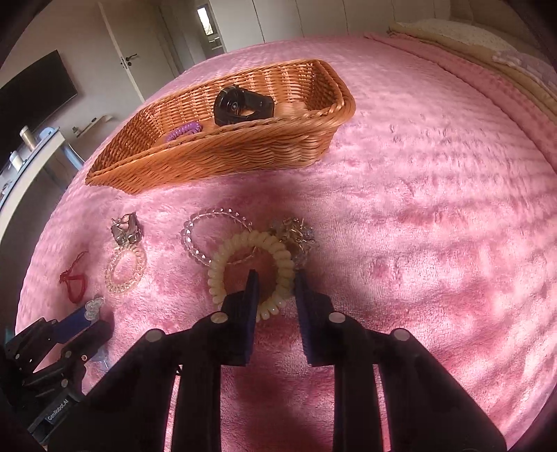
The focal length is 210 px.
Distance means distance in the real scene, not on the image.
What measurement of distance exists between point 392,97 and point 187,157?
29.2cm

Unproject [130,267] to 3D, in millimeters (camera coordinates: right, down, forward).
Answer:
(-130, 37, 154)

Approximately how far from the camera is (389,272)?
0.112 meters

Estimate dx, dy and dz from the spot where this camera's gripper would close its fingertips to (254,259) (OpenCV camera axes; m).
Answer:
(-0.016, -0.015, 0.008)

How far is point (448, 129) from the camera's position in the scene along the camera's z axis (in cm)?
18.5

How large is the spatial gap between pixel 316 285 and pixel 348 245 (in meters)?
0.033

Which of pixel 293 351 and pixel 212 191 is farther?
pixel 212 191

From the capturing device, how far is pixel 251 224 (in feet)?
0.510

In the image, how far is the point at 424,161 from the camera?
159 mm

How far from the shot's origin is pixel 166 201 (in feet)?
0.638

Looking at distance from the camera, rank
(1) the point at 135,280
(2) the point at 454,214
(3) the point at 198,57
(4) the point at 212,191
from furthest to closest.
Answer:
(3) the point at 198,57, (4) the point at 212,191, (1) the point at 135,280, (2) the point at 454,214

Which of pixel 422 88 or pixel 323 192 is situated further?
pixel 422 88

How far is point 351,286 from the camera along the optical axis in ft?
0.374

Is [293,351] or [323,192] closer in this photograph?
[293,351]

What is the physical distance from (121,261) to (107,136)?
6.470 feet

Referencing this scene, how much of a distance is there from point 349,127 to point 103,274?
29.9cm

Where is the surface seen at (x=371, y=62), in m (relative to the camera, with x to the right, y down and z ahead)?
(0.236, -0.413, 0.384)

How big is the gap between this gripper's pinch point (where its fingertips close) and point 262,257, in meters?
0.021

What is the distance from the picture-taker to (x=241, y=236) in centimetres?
13.5

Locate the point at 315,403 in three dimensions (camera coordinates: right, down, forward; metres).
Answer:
(0.019, 0.090, 0.079)

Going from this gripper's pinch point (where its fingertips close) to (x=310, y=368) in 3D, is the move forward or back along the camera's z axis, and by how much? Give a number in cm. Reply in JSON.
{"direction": "back", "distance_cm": 3.7}

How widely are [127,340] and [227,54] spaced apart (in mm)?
1374

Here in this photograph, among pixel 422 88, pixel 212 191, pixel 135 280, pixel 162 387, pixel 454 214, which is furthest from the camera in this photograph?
pixel 422 88

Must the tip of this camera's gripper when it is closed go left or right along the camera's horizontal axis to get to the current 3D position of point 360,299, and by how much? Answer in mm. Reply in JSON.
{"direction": "right", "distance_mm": 45}

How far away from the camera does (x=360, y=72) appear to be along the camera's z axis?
0.331 metres

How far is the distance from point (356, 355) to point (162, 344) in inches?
2.70

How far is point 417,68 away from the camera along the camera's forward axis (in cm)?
35.2
